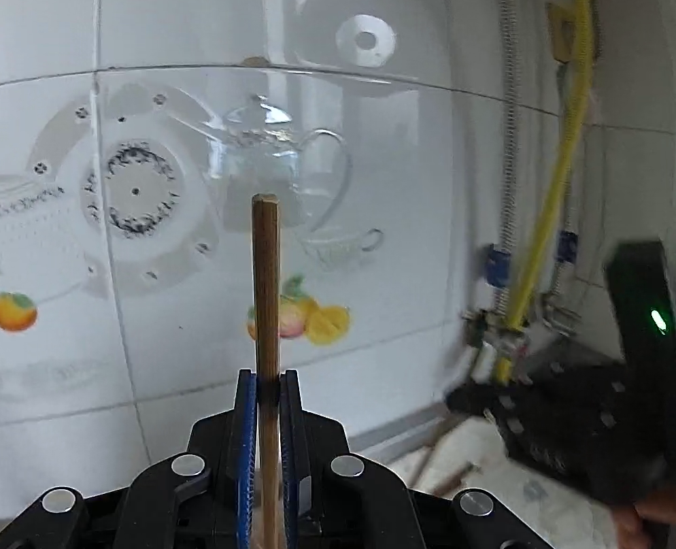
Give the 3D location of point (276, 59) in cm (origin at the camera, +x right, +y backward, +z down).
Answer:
(-4.1, -28.3, -16.1)

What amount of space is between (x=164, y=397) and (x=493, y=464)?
446 millimetres

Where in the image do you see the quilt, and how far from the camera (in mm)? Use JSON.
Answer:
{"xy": [538, 504], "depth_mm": 436}

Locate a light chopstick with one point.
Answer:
[266, 307]

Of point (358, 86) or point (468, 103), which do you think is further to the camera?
point (468, 103)

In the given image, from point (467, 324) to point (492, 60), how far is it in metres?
0.303

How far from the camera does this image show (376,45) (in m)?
0.326

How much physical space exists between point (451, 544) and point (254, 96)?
0.293 m

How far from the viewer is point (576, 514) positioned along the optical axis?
404 millimetres

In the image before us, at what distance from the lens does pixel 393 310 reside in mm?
407

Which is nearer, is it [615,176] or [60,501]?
[60,501]

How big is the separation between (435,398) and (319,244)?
26.4 cm

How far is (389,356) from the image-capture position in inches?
16.62

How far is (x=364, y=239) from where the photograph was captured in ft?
1.200

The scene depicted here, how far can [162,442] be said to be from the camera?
31.1 centimetres

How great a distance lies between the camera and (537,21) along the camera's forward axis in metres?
0.442

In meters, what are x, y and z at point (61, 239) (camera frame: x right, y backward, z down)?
(-0.180, -0.232, -0.024)

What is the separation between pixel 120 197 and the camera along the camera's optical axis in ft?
0.816

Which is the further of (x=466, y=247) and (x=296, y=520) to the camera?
(x=466, y=247)
